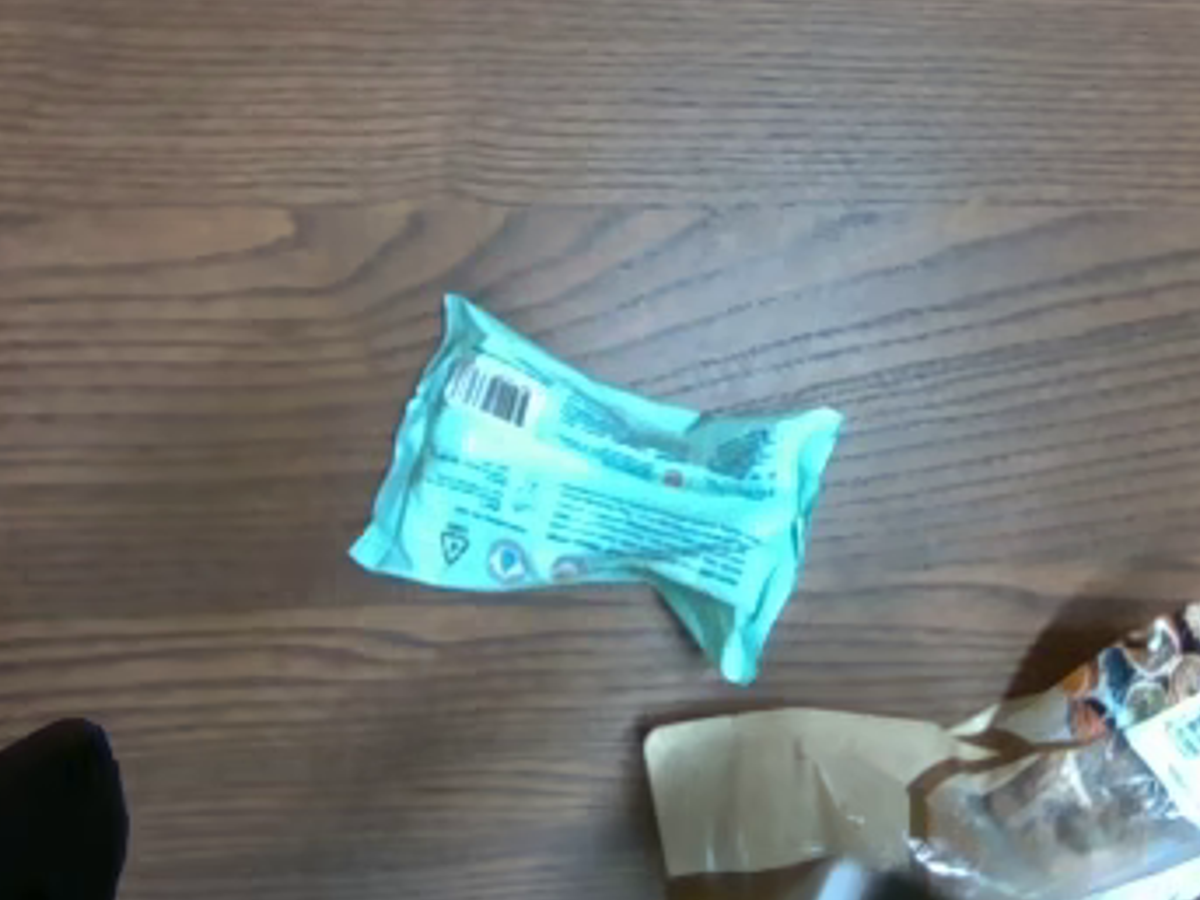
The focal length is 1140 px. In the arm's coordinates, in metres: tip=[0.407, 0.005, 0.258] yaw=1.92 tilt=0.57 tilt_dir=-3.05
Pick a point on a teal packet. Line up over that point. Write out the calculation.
Teal packet: pixel (565, 481)
Where the gripper would land: (569, 580)
Gap right in the image ~ -0.001 m
Gap up in the image ~ 0.028 m
Image right, in the arm's axes = (cos(yaw), sin(yaw)) = (cos(1.92), sin(1.92)) = (-0.342, 0.940)
Image up, in the arm's axes = (-sin(yaw), cos(yaw)) = (-0.940, -0.342)
Move = gap right * image right + gap up * image up = -0.001 * (-0.342, 0.940) + 0.028 * (-0.940, -0.342) = (-0.026, -0.011) m
Goal = tip + move = (0.407, 0.005) + (-0.026, -0.011) = (0.381, -0.006) m
Distance to move = sqrt((-0.026)**2 + (-0.011)**2) = 0.028 m
Lined up to begin with (within 0.02 m)? 0.028 >= 0.02, so no
